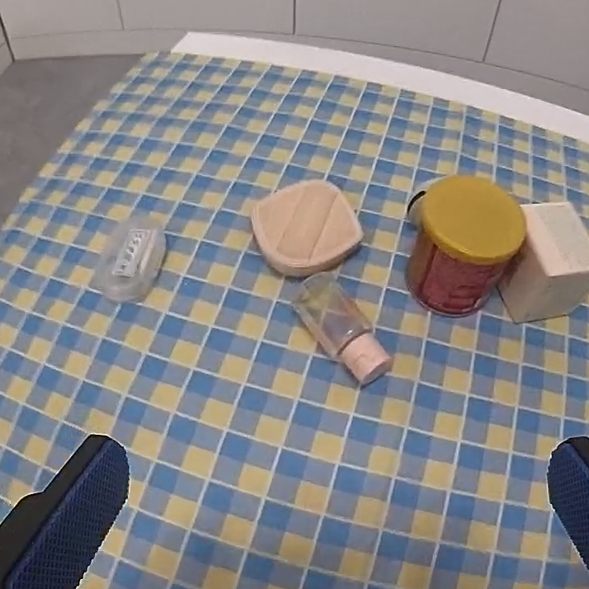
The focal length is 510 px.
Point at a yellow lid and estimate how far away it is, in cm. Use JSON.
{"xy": [465, 256], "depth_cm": 24.1}
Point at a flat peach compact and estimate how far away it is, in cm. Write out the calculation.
Location: (306, 237)
Endpoints: (256, 245), (356, 212)
Size in pixels = sqrt((356 - 256)^2 + (245 - 212)^2) = 105 px
Physical size: about 6.4 cm
Depth = focal length * physical size / size in pixels = 510 * 6.4 / 105 = 31.1 cm
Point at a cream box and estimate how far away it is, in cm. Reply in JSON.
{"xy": [560, 272], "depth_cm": 24.9}
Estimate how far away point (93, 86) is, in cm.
111.5
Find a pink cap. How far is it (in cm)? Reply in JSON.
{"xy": [365, 358], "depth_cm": 24.9}
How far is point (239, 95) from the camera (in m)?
0.388
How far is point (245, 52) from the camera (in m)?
0.427
